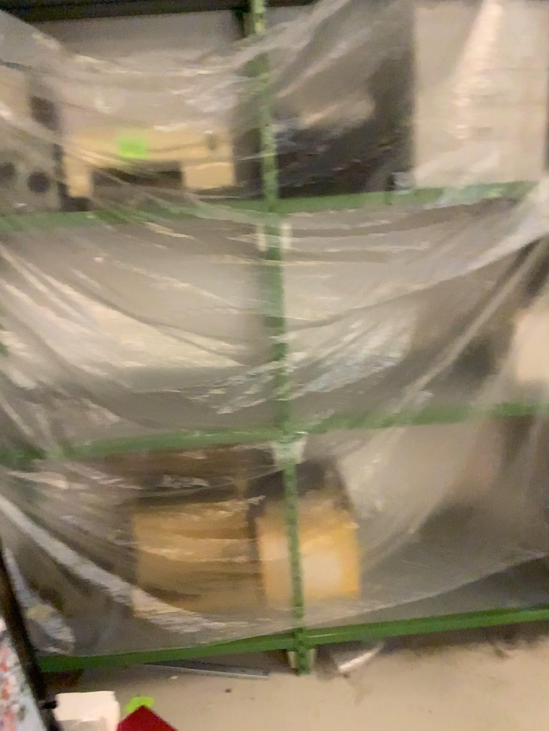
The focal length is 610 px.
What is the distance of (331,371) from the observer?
5.82 feet

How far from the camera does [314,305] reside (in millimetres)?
1616

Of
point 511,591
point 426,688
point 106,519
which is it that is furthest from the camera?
point 511,591

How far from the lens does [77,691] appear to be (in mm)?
2016

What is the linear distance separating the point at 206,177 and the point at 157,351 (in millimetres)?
492

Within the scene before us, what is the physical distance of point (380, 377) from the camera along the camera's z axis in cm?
180

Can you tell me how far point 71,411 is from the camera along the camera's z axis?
1759 mm

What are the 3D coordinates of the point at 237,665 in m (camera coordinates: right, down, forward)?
(-0.12, 1.06, 2.08)

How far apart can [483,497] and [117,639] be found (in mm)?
1310

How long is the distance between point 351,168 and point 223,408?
2.46 ft

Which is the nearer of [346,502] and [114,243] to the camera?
[114,243]

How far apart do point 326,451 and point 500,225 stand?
2.63 ft

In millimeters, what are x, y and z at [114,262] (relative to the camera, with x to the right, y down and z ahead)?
(-417, -249, 1594)

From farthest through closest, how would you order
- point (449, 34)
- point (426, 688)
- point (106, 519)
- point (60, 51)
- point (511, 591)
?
point (511, 591) → point (426, 688) → point (106, 519) → point (449, 34) → point (60, 51)

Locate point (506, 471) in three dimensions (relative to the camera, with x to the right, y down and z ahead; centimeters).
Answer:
(71, 35, 185)

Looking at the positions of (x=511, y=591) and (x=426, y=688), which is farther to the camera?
(x=511, y=591)

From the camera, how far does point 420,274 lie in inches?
64.1

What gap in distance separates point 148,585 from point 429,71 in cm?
172

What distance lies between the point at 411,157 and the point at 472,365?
2.01 ft

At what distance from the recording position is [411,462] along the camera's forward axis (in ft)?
5.81

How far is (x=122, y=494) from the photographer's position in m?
1.78

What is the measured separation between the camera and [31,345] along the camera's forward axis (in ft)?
5.46

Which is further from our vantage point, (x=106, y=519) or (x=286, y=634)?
(x=286, y=634)
